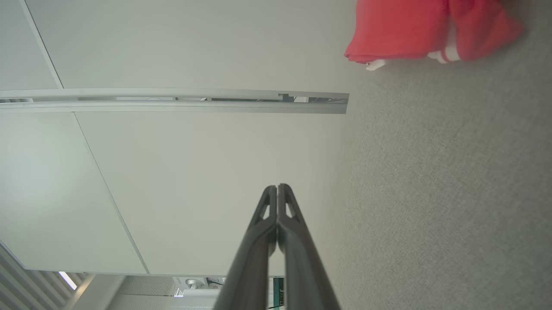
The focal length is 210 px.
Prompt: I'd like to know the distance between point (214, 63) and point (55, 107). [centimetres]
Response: ~55.9 centimetres.

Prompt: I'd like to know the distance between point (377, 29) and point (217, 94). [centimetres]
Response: ~63.4 centimetres.

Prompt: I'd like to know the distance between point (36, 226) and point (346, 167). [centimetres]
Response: ~138.4 centimetres.

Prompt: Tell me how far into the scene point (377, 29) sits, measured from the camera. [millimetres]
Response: ~188 millimetres.

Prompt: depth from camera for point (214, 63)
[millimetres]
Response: ~687 millimetres.

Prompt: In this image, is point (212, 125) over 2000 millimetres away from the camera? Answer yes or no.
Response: No.

